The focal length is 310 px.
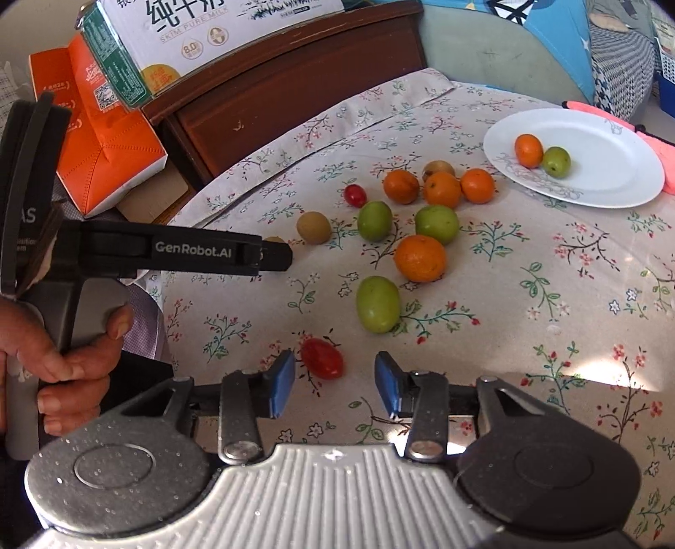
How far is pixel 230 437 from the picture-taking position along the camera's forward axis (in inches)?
2.37

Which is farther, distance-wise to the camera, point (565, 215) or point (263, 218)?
point (263, 218)

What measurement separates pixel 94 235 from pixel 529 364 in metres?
0.226

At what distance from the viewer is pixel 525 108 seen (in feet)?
1.134

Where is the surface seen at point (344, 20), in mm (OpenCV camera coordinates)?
(17, -396, 349)

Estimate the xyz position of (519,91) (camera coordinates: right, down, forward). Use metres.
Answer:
(0.310, -0.318, 0.379)

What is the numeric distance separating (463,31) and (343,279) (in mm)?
501

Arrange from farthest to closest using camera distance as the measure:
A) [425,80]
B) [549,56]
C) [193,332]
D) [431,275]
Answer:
1. [425,80]
2. [549,56]
3. [193,332]
4. [431,275]

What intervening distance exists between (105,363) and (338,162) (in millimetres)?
329

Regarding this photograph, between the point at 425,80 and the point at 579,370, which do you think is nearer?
the point at 579,370

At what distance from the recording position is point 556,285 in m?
0.170

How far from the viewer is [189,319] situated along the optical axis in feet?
0.904

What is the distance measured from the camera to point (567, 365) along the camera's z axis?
13.9 centimetres

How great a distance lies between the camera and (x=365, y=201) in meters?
0.287

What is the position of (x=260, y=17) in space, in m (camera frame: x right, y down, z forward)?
(-0.109, -0.404, 0.339)

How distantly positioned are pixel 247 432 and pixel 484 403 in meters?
0.059

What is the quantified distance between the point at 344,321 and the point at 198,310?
5.87 inches

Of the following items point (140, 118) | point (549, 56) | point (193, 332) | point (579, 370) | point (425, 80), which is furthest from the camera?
point (425, 80)

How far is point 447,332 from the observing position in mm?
181

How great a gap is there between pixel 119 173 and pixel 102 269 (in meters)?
0.396

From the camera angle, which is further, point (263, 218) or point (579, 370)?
point (263, 218)

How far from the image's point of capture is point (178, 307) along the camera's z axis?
29.4 centimetres

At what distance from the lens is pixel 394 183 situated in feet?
0.853
